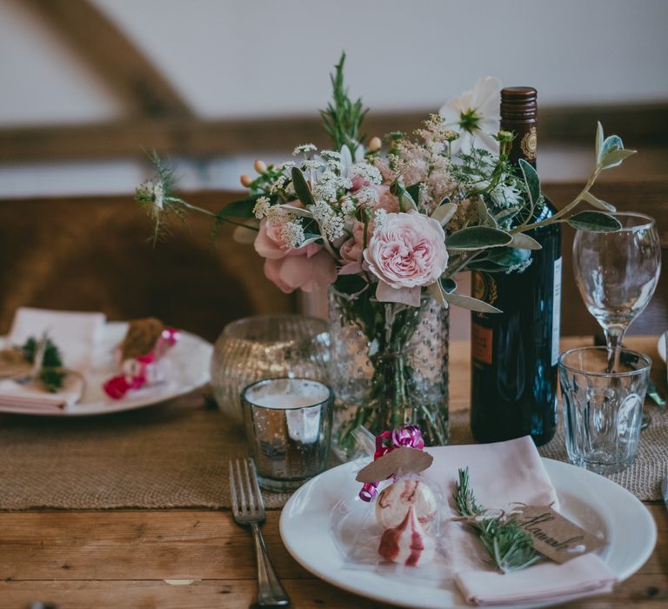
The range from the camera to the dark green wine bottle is 105cm.
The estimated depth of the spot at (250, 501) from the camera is 101cm.
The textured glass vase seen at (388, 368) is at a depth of 106cm.
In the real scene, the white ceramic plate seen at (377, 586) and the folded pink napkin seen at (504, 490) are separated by 16cm, point to point.
